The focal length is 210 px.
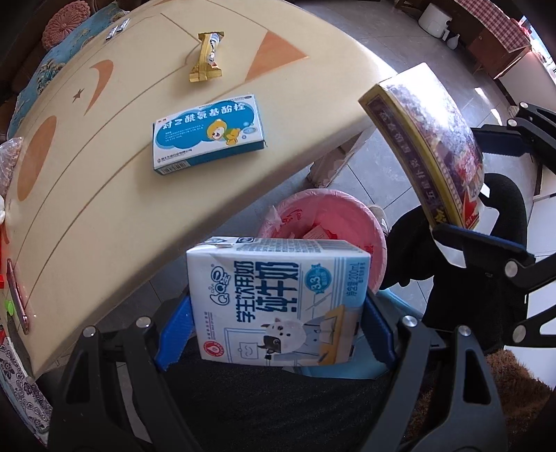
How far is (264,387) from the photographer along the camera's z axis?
0.622ft

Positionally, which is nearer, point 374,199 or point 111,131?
point 111,131

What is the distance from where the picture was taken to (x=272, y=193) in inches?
26.21

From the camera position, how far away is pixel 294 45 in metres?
0.223

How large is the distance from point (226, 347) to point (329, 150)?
0.704 feet

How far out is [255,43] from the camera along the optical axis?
0.223 meters

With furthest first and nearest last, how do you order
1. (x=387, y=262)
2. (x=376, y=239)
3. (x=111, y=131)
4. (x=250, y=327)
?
(x=387, y=262) → (x=376, y=239) → (x=111, y=131) → (x=250, y=327)

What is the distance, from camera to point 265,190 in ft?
0.718

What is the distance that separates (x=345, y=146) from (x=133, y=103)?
0.361 meters

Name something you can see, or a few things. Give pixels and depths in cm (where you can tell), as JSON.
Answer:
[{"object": "cardboard box", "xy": [423, 145]}, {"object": "gold snack wrapper", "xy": [207, 57], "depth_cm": 19.0}, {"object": "cream table", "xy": [87, 209]}, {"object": "pink-lined trash bin", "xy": [330, 216], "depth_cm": 48.3}]

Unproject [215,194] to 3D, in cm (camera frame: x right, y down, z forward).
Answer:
(-5.7, -2.7, 18.8)

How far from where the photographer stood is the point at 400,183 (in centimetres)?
67.6

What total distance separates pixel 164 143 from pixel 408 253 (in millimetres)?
473

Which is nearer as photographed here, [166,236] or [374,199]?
[166,236]

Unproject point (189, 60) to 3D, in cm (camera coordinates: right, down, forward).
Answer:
(-12.5, -23.0, 21.8)

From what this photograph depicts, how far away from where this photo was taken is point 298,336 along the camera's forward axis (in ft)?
0.278

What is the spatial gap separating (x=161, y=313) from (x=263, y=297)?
0.046m

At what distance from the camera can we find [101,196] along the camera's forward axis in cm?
18.6
